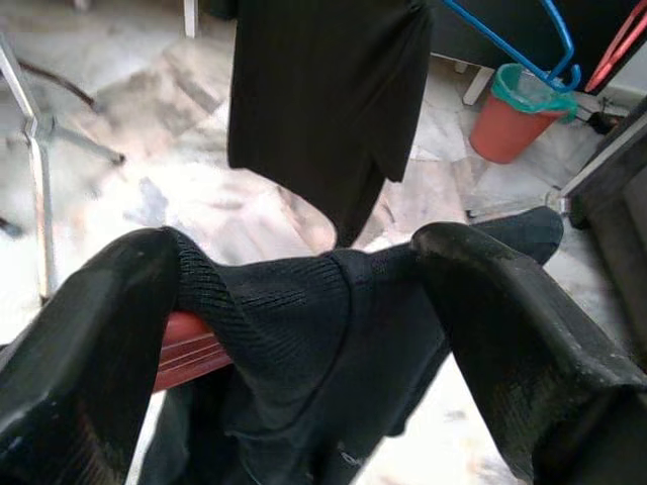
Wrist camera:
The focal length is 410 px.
Camera distance of pixel (x=4, y=165)?
(a) 33.4 cm (b) 104.5 cm (c) 59.1 cm
(b)
which of pixel (x=141, y=367) and pixel (x=164, y=106) does the camera see from farther away
(a) pixel (x=141, y=367) (b) pixel (x=164, y=106)
(b)
Under 69 cm from the camera, pixel (x=73, y=192)?
(a) No (b) Yes
(a)
Is pixel (x=469, y=439) further away from the camera than pixel (x=210, y=311)?
(a) Yes (b) No
(a)
In this image, is pixel (x=193, y=370) over 4.9 cm away from the camera?
(a) No (b) Yes
(b)
Find the distance between pixel (x=73, y=192) and pixel (x=193, y=370).
(a) 26.0 cm (b) 54.2 cm (c) 113.0 cm (d) 235.9 cm
(c)
How far does pixel (x=210, y=311) sit from pixel (x=141, y=367)?
1.8 cm.
